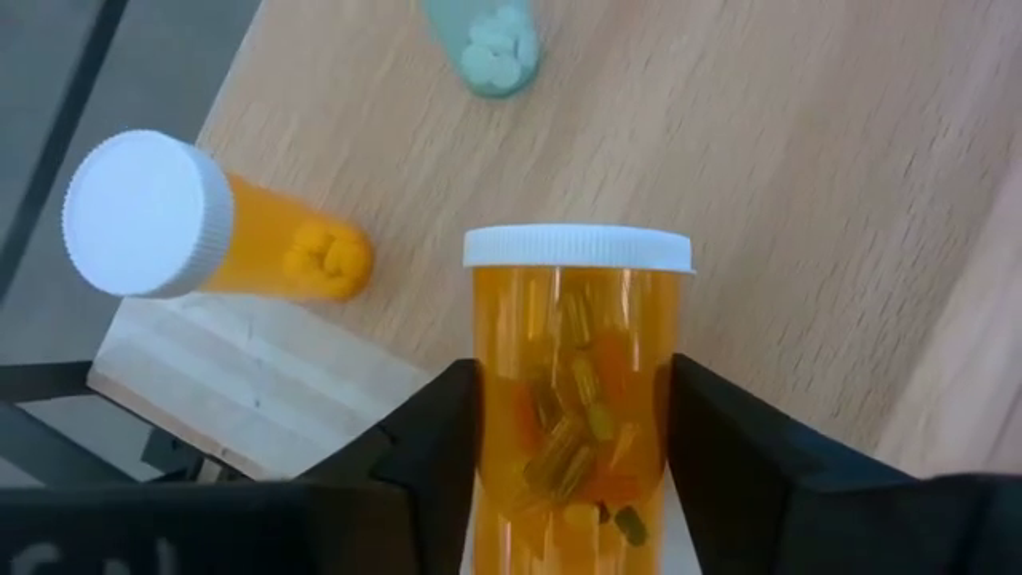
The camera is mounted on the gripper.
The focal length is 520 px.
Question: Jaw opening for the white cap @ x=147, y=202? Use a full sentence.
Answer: The real-world width of the white cap @ x=147, y=202 is close to 2.7 cm.

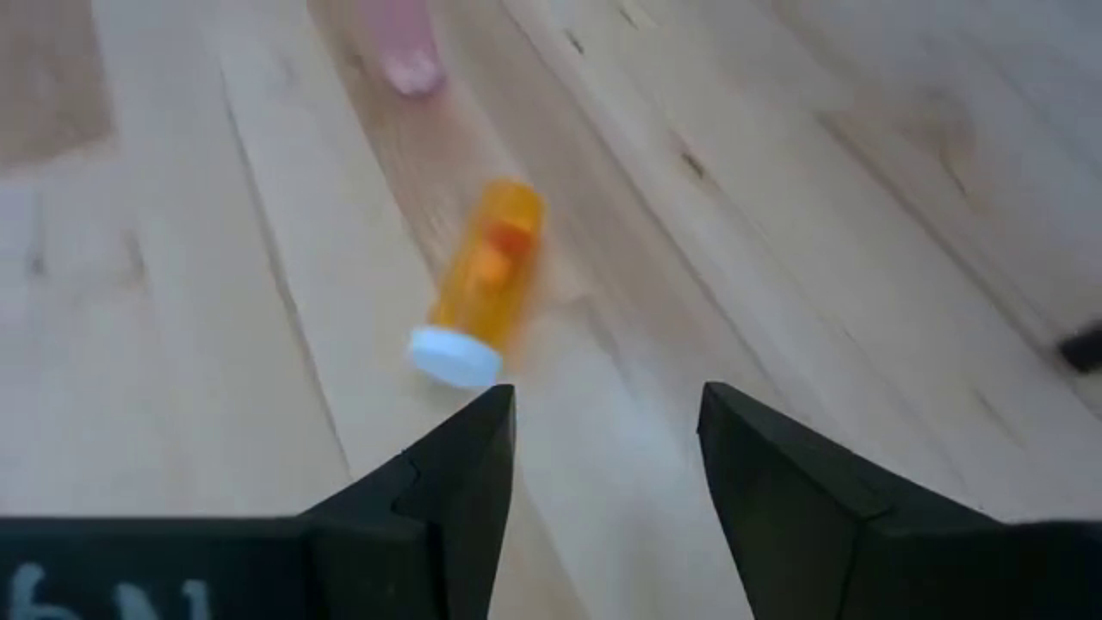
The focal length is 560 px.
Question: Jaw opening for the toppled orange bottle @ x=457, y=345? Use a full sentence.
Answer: The real-world width of the toppled orange bottle @ x=457, y=345 is close to 2.3 cm.

